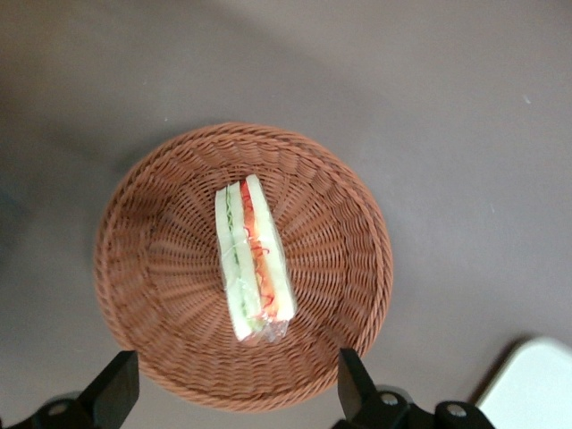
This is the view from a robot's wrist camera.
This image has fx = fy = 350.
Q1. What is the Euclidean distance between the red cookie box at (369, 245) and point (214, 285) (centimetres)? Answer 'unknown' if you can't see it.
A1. unknown

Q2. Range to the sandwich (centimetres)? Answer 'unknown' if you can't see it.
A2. 29.1cm

